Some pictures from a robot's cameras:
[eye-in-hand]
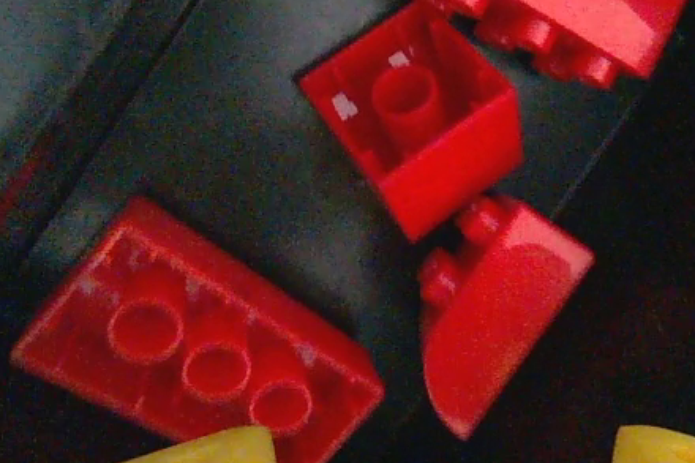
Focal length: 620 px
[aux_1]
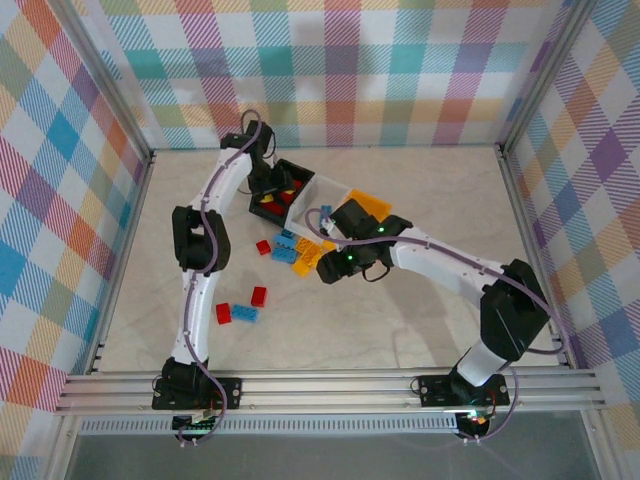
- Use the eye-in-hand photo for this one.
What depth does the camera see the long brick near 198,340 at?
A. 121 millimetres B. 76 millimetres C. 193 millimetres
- A. 121 millimetres
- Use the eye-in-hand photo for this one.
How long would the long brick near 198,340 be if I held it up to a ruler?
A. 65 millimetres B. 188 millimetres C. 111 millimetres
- A. 65 millimetres
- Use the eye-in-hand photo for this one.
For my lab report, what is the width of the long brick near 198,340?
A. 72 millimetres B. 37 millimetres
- B. 37 millimetres
